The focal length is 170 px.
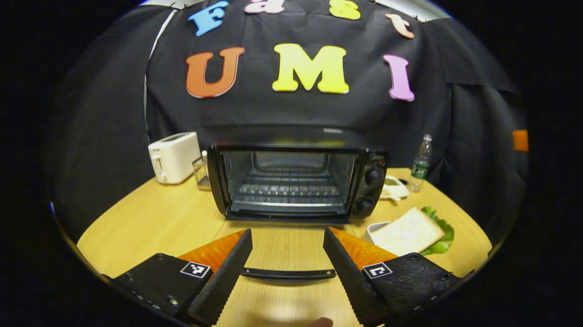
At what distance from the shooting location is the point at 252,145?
10.15 inches

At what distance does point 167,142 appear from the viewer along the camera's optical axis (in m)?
0.40

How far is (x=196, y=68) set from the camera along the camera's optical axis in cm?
55.2

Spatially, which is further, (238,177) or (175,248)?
(238,177)

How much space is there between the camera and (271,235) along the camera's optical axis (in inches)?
11.47

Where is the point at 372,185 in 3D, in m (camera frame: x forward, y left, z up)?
(0.268, -0.146, -0.046)

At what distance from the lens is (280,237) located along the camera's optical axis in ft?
0.94

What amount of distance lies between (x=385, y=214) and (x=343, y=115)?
495 millimetres

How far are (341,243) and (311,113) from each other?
0.63 meters

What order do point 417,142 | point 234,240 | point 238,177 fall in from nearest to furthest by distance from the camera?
point 234,240 < point 238,177 < point 417,142

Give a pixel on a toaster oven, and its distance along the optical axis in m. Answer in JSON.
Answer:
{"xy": [296, 182], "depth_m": 0.415}

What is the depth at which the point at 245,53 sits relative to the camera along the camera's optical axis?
0.56 meters

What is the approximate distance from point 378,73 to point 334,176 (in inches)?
24.50

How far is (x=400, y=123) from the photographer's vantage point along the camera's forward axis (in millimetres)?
648

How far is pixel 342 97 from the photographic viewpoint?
63.2 centimetres

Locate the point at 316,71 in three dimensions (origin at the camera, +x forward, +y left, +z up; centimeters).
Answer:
(60.5, -11.0, 45.9)

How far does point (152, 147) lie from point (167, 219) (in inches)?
10.52

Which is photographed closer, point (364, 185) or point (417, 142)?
point (364, 185)
